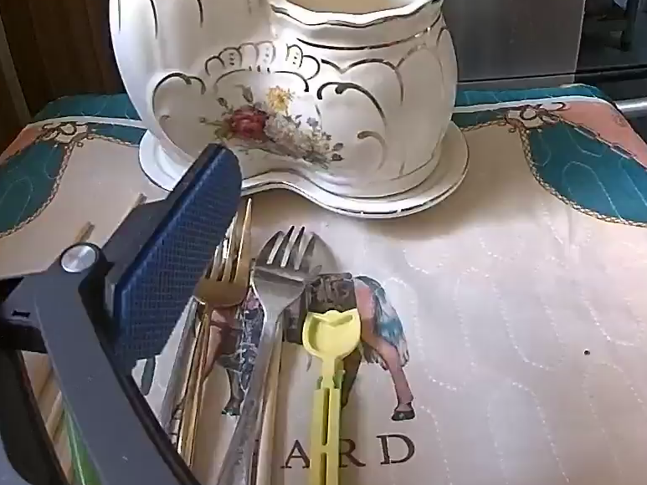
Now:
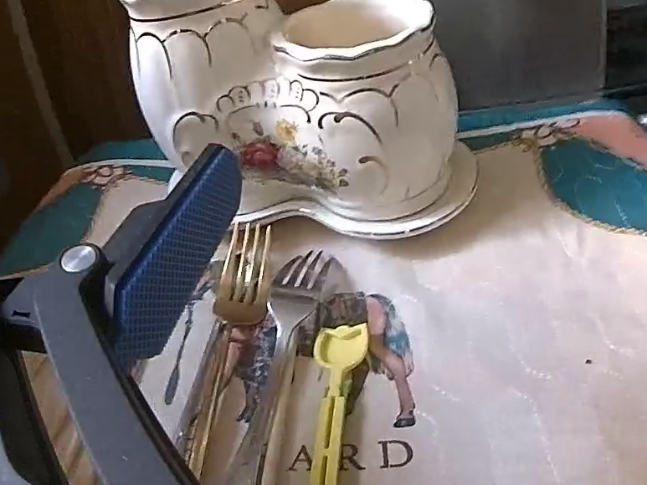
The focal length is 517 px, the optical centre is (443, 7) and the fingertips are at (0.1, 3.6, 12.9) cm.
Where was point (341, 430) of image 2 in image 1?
[338, 425]
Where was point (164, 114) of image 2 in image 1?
[145, 74]
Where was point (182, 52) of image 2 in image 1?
[170, 6]
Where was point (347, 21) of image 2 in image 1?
out of view
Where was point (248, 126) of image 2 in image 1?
[237, 91]
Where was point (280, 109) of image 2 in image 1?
[274, 74]
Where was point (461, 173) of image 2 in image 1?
[452, 152]
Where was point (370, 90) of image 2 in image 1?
[376, 61]
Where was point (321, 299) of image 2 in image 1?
[307, 281]
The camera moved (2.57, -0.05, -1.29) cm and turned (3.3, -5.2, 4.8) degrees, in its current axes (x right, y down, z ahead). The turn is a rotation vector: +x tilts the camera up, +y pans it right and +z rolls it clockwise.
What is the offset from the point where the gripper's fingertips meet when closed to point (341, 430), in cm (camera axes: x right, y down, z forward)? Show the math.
Match in image 1: (338, 425)
Lens distortion: too large to triangulate
Estimated depth ≈ 14.3 cm
Right of the camera ≈ -3.8 cm
Down from the camera ≈ 16.0 cm
Offset = (right, down, depth) - fingertips = (-3.8, 16.0, 14.3) - (0.1, 3.6, 12.9) = (-3.9, 12.4, 1.4) cm
Would closing now pinch that exact spot? no
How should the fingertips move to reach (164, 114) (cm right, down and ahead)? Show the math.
Match in image 1: (145, 74)
Lens distortion: large, but it has little effect on this depth
Corrected for the turn = (145, 74) rotated by (-3.3, 5.2, -4.8) degrees = (209, 123)
Parallax in x = 209 - 164 = 45 px
Pixels from centre = 209 - 443 = -234 px
Depth = (focal length · move right - pixels from centre · move ahead) / parallax = (517 · 2.57 - (-234) · (-1.29)) / 45 = (1328.69 - 301.86) / 45 = 1026.83 / 45 = 22.8 cm
Right of the camera ≈ -13.9 cm
Down from the camera ≈ 5.4 cm
Offset = (right, down, depth) - fingertips = (-13.9, 5.4, 22.8) - (0.1, 3.6, 12.9) = (-14.0, 1.8, 9.9) cm
Would closing now pinch that exact spot? no
